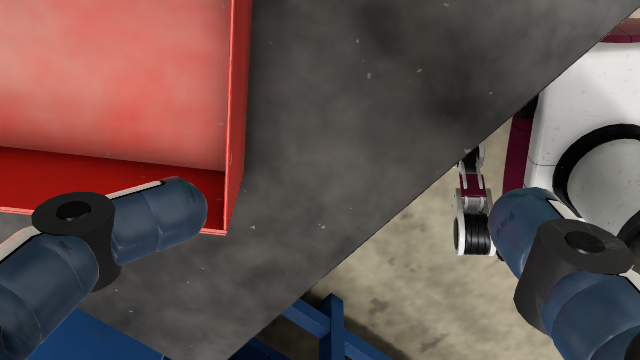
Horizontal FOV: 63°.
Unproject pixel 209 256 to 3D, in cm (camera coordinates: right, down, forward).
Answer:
(-12.3, 8.5, 58.1)

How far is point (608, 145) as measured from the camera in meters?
0.88

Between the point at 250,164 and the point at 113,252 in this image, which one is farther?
the point at 250,164

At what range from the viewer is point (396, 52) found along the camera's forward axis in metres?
0.46

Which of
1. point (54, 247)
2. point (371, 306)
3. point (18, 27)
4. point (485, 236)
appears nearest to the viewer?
point (54, 247)

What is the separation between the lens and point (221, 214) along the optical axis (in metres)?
0.46

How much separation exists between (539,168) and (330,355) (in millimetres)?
938

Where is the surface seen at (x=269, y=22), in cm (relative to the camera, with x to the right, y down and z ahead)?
(-4.4, -13.6, 44.9)

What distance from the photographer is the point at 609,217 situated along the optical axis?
793 mm

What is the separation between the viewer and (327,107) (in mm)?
488

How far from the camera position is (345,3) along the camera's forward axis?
44.0 cm

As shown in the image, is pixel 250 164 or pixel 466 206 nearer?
pixel 250 164

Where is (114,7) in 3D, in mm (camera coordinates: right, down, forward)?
(-174, -146, 442)

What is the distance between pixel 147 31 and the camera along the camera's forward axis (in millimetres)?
452

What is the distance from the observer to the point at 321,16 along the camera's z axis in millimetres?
446

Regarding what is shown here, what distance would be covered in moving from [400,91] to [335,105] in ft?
0.20

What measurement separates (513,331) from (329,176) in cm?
166.5

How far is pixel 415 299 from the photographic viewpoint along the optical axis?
185.2 centimetres

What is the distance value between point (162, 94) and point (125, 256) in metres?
0.39

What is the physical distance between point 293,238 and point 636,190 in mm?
541

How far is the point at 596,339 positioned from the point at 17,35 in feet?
1.65

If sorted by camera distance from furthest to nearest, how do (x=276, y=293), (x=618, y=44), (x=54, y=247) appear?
(x=618, y=44) → (x=276, y=293) → (x=54, y=247)
